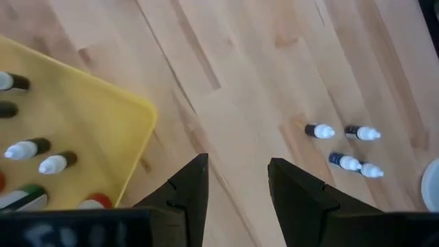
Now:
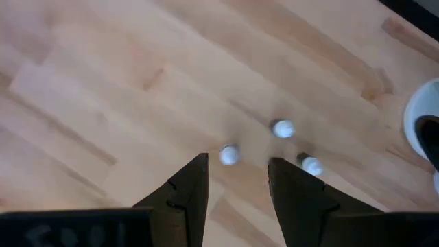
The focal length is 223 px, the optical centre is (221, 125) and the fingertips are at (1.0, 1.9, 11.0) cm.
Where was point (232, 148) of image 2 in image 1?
[328, 127]
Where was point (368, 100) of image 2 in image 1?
[411, 146]
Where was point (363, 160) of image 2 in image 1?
[388, 187]
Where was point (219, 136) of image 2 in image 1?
[308, 114]
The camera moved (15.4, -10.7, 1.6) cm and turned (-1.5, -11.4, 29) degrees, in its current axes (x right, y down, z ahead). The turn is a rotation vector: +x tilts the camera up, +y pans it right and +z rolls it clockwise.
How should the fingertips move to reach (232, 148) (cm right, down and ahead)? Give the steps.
Same point in image 1: (328, 127)
Lens distortion: small
Without the rotation = (328, 127) rotated by (1.5, 11.4, -29) degrees = (371, 51)
Disparity in x = 371 - 232 = 139 px
Pixels from centre = 371 - 221 = 150 px
Depth = (focal length · move right - pixels from centre · move ahead) / disparity = (223 · 15.4 - 150 · 1.6) / 139 = (3434.2 - 240) / 139 = 3194.2 / 139 = 23.0 cm
Right of the camera = (x - centre x) · depth / focal length = (232 - 221) · 23.0 / 223 = 1.1 cm
Down from the camera = (y - centre y) · depth / focal length = (148 - 125) · 23.0 / 223 = 2.4 cm
From the fingertips = (right, down, depth) - fingertips = (1.1, 2.4, 23.0) - (1.0, 1.9, 11.0) = (0.1, 0.5, 12.0) cm
If I closed now, would that point be between the fingertips? no
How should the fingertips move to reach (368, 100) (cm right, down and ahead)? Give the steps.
Same point in image 1: (411, 146)
Lens distortion: small
Without the rotation = (411, 146) rotated by (1.5, 11.4, -29) degrees = (484, 15)
Disparity in x = 484 - 368 = 116 px
Pixels from centre = 484 - 221 = 263 px
Depth = (focal length · move right - pixels from centre · move ahead) / disparity = (223 · 15.4 - 263 · 1.6) / 116 = (3434.2 - 420.8) / 116 = 3013.4 / 116 = 26.0 cm
Right of the camera ≈ 17.4 cm
Down from the camera ≈ -3.0 cm
From the fingertips = (right, down, depth) - fingertips = (17.4, -3.0, 26.0) - (1.0, 1.9, 11.0) = (16.4, -4.9, 15.0) cm
If I closed now, would that point be between the fingertips? no
